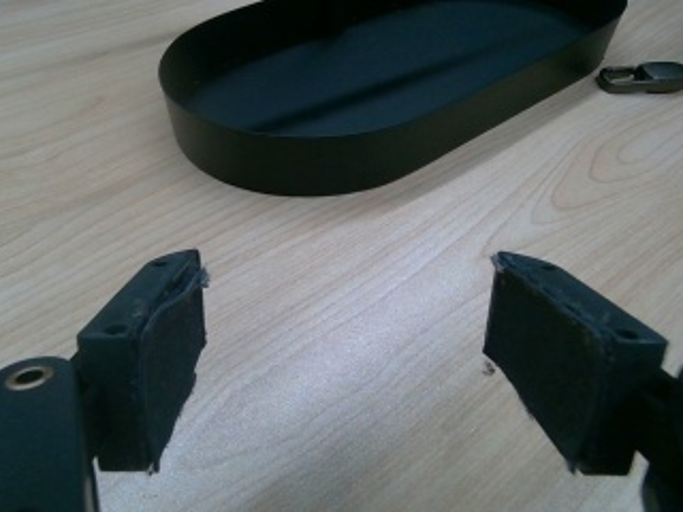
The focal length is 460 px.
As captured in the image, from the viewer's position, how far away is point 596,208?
20.4cm

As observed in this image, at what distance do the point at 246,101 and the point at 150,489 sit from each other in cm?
20.3

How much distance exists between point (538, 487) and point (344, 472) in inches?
2.02

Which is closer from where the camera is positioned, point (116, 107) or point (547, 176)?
point (547, 176)

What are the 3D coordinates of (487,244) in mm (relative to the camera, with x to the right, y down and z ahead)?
(57, -5, 188)

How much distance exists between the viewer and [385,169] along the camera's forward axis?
0.205 m

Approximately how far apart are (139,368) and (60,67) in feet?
1.000

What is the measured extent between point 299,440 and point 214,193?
4.68 inches

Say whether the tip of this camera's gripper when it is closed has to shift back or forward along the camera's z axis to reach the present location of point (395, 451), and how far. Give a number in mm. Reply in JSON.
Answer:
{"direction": "forward", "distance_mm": 18}

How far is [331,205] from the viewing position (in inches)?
7.92

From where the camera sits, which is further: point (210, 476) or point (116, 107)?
point (116, 107)

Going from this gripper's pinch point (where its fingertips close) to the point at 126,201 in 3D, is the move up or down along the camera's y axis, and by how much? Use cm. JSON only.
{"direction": "up", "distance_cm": 3.1}

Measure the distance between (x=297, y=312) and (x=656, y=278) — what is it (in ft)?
0.430

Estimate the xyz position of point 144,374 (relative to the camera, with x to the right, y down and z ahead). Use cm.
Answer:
(-3.0, 1.8, 6.7)

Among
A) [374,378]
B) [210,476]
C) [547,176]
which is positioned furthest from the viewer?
[547,176]

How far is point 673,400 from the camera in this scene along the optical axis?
6.7 centimetres

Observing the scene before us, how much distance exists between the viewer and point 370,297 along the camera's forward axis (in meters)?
0.168

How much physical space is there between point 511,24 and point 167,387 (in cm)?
34.8

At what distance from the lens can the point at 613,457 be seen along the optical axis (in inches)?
2.90

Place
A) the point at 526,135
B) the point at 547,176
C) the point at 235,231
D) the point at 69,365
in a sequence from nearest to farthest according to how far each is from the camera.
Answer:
the point at 69,365 → the point at 235,231 → the point at 547,176 → the point at 526,135

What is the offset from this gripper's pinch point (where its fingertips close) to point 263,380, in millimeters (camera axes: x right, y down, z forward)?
(-25, 33, 31)

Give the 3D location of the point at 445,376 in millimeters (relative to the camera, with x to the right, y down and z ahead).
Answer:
(32, 38, 148)

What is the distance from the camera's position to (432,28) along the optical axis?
32.6 centimetres

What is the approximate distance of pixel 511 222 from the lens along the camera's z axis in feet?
0.644

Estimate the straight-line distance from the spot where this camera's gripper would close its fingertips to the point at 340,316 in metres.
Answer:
0.051

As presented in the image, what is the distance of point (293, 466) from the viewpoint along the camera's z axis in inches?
4.99
